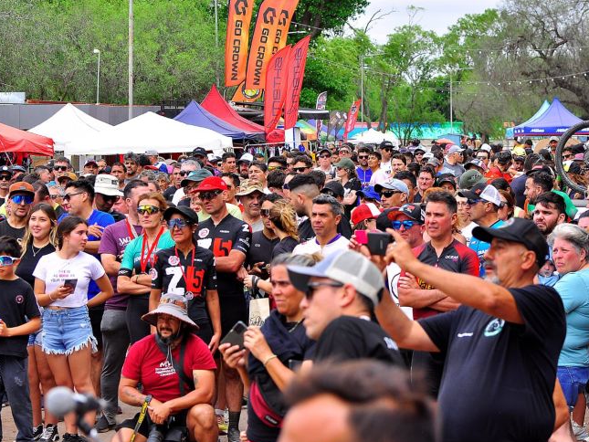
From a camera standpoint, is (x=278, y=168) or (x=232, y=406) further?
(x=278, y=168)

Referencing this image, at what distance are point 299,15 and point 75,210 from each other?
4562cm

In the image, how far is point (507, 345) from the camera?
4.21m

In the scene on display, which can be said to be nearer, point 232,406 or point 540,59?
point 232,406

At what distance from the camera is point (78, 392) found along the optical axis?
27.3 feet

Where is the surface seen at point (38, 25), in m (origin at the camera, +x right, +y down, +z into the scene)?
(-8.42, -6.46, 33.26)

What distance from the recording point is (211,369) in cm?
721

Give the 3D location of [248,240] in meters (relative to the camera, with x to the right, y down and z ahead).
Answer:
(-0.40, 0.17, 8.74)

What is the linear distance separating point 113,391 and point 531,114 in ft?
196

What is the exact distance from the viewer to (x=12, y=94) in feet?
110

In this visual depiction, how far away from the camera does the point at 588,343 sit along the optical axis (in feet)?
22.5

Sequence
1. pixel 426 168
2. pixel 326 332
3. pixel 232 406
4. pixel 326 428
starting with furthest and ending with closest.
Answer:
pixel 426 168
pixel 232 406
pixel 326 332
pixel 326 428

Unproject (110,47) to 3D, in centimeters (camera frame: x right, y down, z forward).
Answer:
(-873, -823, 4793)

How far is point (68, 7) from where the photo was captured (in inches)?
2036

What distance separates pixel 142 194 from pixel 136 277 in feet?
2.51

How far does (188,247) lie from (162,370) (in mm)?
1271

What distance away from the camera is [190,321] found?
23.4 ft

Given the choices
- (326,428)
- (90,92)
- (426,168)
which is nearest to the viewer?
(326,428)

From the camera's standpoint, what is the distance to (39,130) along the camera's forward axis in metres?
26.5

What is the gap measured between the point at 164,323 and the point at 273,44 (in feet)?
79.2

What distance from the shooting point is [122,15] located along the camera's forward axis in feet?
168

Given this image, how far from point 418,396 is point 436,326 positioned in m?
2.67
